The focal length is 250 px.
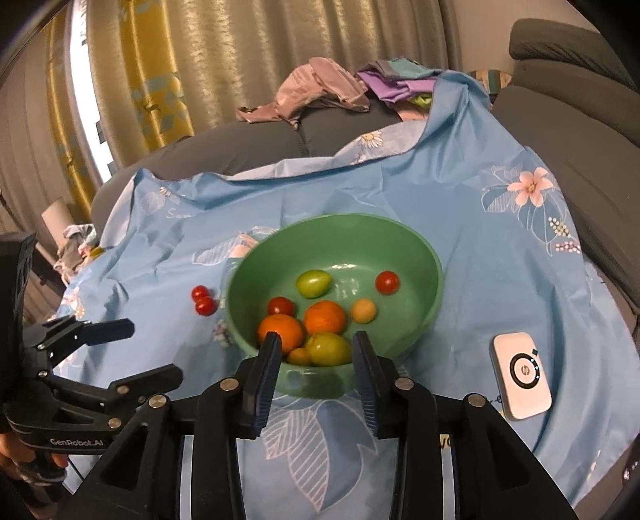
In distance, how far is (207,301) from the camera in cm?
30.9

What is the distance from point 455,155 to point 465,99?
6.65 inches

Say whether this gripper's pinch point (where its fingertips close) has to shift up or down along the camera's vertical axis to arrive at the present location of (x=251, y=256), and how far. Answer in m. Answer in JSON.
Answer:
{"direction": "up", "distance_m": 0.057}

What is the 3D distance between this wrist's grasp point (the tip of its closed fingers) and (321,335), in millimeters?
91

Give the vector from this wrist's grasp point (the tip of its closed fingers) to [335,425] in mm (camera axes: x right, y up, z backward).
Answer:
(13, -94, -55)

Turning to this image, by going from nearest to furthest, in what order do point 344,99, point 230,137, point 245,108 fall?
point 344,99, point 230,137, point 245,108

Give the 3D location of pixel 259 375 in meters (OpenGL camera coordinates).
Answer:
(-0.021, -0.036, -0.082)

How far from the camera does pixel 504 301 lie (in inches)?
9.90

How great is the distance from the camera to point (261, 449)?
173 millimetres

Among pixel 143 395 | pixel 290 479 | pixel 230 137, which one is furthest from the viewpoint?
pixel 230 137

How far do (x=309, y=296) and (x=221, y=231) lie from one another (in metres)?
0.287

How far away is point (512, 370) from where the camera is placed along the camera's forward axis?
0.172 metres

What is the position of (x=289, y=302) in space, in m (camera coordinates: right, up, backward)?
(-0.033, -0.032, -0.281)

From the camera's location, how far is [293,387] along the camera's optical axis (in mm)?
151

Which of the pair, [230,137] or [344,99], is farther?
[230,137]

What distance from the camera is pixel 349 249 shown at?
311 millimetres

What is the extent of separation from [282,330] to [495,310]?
25.1 centimetres

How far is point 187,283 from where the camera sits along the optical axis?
0.369m

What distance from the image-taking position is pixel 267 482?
0.486ft

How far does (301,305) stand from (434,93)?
0.580 m

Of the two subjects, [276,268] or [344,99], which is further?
[344,99]

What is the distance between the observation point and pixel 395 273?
0.918 ft

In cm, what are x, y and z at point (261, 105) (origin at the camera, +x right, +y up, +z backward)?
(-24.7, 72.1, -85.1)

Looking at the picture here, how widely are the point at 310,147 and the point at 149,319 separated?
1.787 feet

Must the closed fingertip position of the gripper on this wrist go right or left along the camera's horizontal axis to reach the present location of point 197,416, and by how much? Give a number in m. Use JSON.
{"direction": "left", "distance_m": 0.037}

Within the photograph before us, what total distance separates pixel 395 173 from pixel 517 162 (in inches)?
12.25

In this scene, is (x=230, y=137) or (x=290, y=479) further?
(x=230, y=137)
